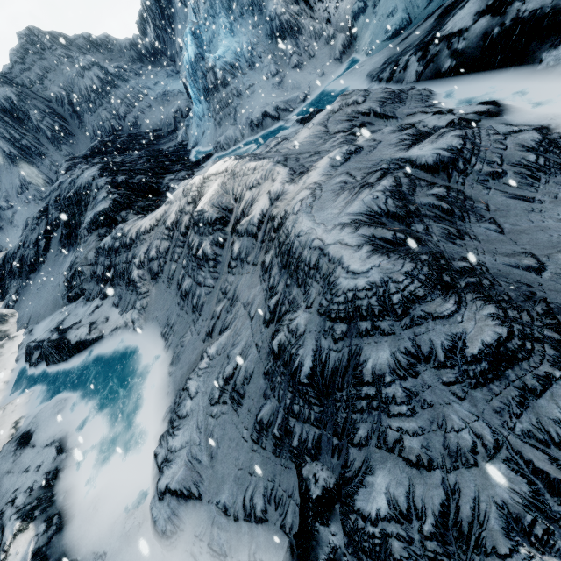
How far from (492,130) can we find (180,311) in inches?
237

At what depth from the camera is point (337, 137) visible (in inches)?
239

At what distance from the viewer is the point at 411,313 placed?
2.26m

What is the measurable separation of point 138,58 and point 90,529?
38802 mm

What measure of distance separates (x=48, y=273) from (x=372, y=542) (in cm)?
1539

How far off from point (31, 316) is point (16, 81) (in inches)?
1057

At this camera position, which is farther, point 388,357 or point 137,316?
point 137,316

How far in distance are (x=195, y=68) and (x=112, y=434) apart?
16443mm

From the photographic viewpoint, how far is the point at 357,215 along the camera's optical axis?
3068mm

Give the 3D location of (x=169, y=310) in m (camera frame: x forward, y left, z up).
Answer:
(6.23, 2.46, -0.67)

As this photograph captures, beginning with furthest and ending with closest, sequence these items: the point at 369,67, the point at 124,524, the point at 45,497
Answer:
the point at 369,67 > the point at 45,497 > the point at 124,524

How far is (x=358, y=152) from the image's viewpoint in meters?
4.11

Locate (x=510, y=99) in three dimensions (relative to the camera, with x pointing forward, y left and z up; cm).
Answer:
(542, -445, 350)

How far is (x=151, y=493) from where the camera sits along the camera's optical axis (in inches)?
155

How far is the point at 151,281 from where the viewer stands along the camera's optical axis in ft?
23.5

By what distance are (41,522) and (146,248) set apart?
563 centimetres

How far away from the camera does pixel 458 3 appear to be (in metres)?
7.69

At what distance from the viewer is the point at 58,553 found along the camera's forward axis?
390cm

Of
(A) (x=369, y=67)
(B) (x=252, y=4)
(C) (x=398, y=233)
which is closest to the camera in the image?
(C) (x=398, y=233)

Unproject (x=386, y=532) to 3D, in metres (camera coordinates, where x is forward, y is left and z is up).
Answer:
(2.04, -0.77, -1.84)

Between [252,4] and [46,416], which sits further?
[252,4]

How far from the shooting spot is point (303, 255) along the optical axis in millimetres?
3094

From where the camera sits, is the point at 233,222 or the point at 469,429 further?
the point at 233,222
